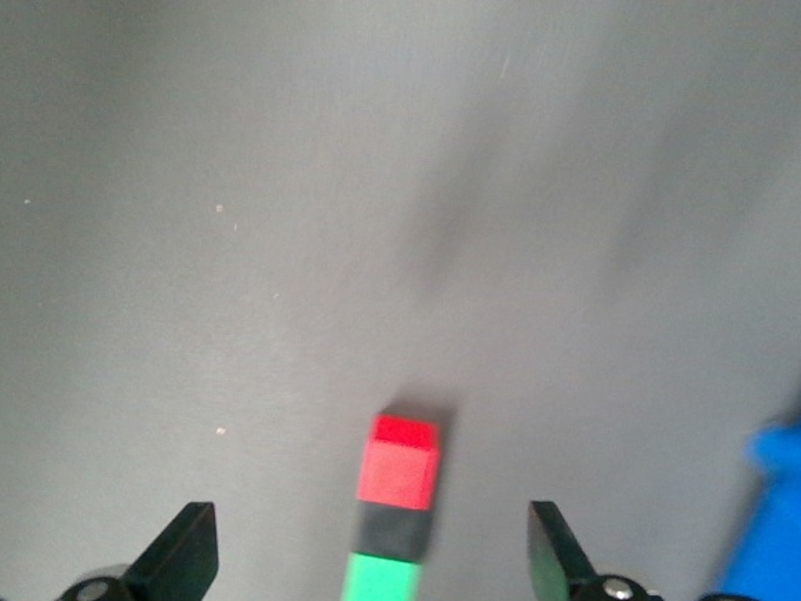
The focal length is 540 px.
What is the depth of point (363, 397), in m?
0.307
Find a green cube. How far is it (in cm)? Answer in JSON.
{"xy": [379, 585], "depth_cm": 30.3}
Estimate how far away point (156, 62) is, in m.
0.273
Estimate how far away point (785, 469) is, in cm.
27.1
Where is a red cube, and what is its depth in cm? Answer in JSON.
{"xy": [400, 462], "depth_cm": 28.4}
